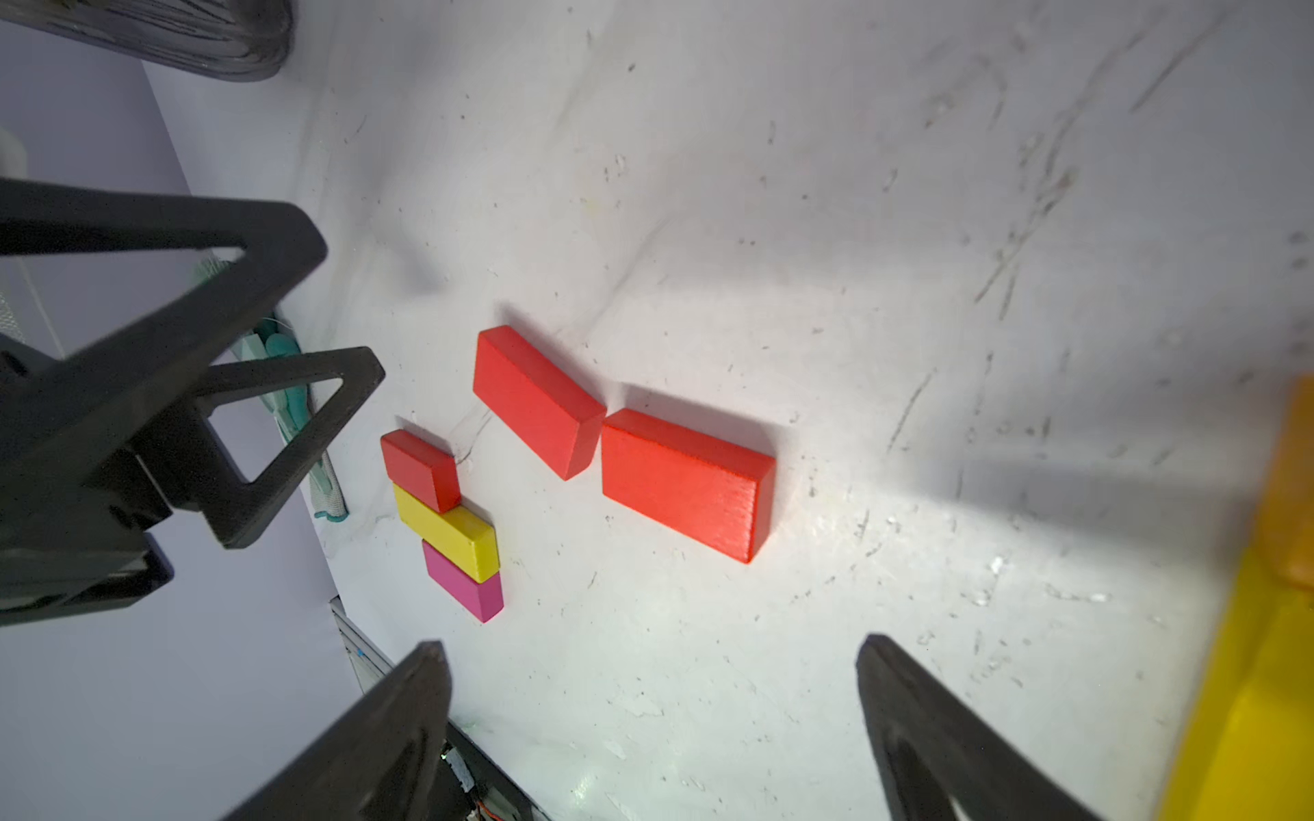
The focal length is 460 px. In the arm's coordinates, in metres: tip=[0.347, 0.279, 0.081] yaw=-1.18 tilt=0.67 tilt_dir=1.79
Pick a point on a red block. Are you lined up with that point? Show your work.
Red block: at (690, 480)
Where the gripper would land if lowered vertically: (766, 532)
Gap right in the picture ≈ -0.024 m
Gap up in the picture ≈ 0.011 m
Picture right, in the arm's axes = (cos(yaw), sin(yaw)) = (cos(-1.18), sin(-1.18)) = (0.381, -0.925)
Picture up, in the arm's axes = (-sin(yaw), cos(yaw)) = (0.925, 0.381)
Move = gap right × picture right + gap up × picture up = -0.024 × (0.381, -0.925) + 0.011 × (0.925, 0.381) = (0.001, 0.026) m
New position = tip + move = (0.347, 0.279) + (0.001, 0.026) = (0.348, 0.305) m
Length of the move = √(0.001² + 0.026²) = 0.026 m
Lined up (within 0.02 m)? 0.026 ≥ 0.02, so no
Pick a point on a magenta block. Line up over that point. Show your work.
Magenta block: at (481, 596)
Where the gripper would land if lowered vertically: (766, 532)
Gap right in the picture ≈ -0.164 m
Gap up in the picture ≈ -0.111 m
Picture right, in the arm's axes = (cos(yaw), sin(yaw)) = (cos(-1.18), sin(-1.18)) = (0.381, -0.925)
Picture up, in the arm's axes = (-sin(yaw), cos(yaw)) = (0.925, 0.381)
Move = gap right × picture right + gap up × picture up = -0.164 × (0.381, -0.925) + (-0.111) × (0.925, 0.381) = (-0.165, 0.109) m
New position = tip + move = (0.347, 0.279) + (-0.165, 0.109) = (0.182, 0.388) m
Length of the move = √((-0.165)² + 0.109²) = 0.198 m
Lined up before moving (within 0.02 m)? 0.198 ≥ 0.02, so no
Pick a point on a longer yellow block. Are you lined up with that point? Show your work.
Longer yellow block: at (462, 537)
Where the gripper would land if lowered vertically: (766, 532)
Gap right in the picture ≈ -0.170 m
Gap up in the picture ≈ -0.074 m
Picture right, in the arm's axes = (cos(yaw), sin(yaw)) = (cos(-1.18), sin(-1.18)) = (0.381, -0.925)
Picture up, in the arm's axes = (-sin(yaw), cos(yaw)) = (0.925, 0.381)
Move = gap right × picture right + gap up × picture up = -0.170 × (0.381, -0.925) + (-0.074) × (0.925, 0.381) = (-0.133, 0.129) m
New position = tip + move = (0.347, 0.279) + (-0.133, 0.129) = (0.214, 0.408) m
Length of the move = √((-0.133)² + 0.129²) = 0.185 m
Lined up (within 0.02 m)? 0.185 ≥ 0.02, so no
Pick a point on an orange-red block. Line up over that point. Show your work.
Orange-red block: at (421, 468)
Where the gripper would land if lowered vertically: (766, 532)
Gap right in the picture ≈ -0.202 m
Gap up in the picture ≈ -0.044 m, ignoring height (the point only appears above the landing spot because of the viewpoint)
Picture right, in the arm's axes = (cos(yaw), sin(yaw)) = (cos(-1.18), sin(-1.18)) = (0.381, -0.925)
Picture up, in the arm's axes = (-sin(yaw), cos(yaw)) = (0.925, 0.381)
Move = gap right × picture right + gap up × picture up = -0.202 × (0.381, -0.925) + (-0.044) × (0.925, 0.381) = (-0.118, 0.170) m
New position = tip + move = (0.347, 0.279) + (-0.118, 0.170) = (0.229, 0.449) m
Length of the move = √((-0.118)² + 0.170²) = 0.207 m
Lined up before moving (within 0.02 m)? 0.207 ≥ 0.02, so no
